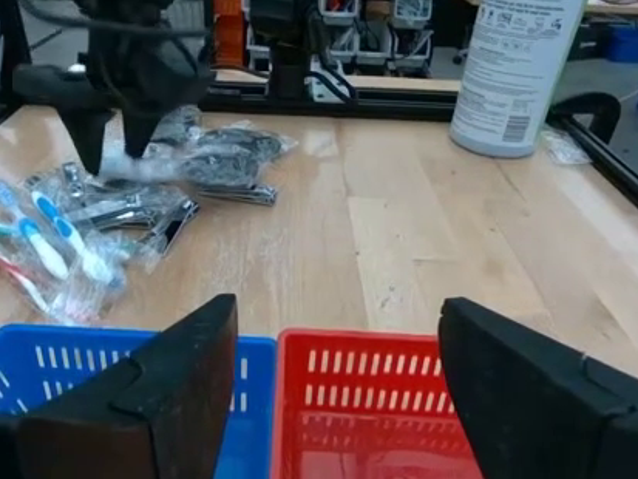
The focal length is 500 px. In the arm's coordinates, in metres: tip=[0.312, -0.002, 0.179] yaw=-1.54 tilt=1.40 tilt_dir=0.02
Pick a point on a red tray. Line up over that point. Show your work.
Red tray: at (371, 447)
Spot straight below the gripper: below the image
Gap right in the image: about 0.041 m
Gap up in the image: about 0.092 m
Image right, in the arm's axes = (cos(yaw), sin(yaw)) = (cos(-1.54), sin(-1.54)) = (0.031, -1.000)
Image up, in the arm's axes = (-sin(yaw), cos(yaw)) = (1.000, 0.031)
Move = gap right * image right + gap up * image up = 0.041 * (0.031, -1.000) + 0.092 * (1.000, 0.031) = (0.093, -0.038) m
Goal = tip + move = (0.312, -0.002) + (0.093, -0.038) = (0.405, -0.040) m
Distance to move = sqrt(0.093^2 + (-0.038)^2) = 0.100 m
Lined up to begin with (within 0.02 m)? 0.100 >= 0.02, so no
